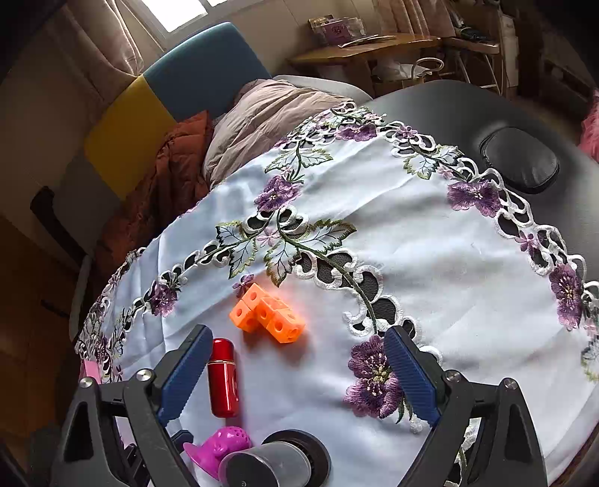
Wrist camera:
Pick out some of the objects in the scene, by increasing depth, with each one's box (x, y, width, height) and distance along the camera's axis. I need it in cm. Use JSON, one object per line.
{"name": "red lipstick tube", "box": [207, 338, 32, 80], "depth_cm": 16.0}
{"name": "orange cube block", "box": [266, 309, 39, 35], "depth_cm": 17.0}
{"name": "orange cube block", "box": [255, 297, 31, 30], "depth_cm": 18.9}
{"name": "orange cube block", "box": [229, 300, 31, 33], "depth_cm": 19.2}
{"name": "orange cube block", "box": [241, 283, 30, 27], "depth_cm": 20.1}
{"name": "white embroidered tablecloth", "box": [76, 103, 523, 384], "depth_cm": 20.8}
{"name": "brown jacket", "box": [90, 111, 123, 186], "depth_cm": 50.9}

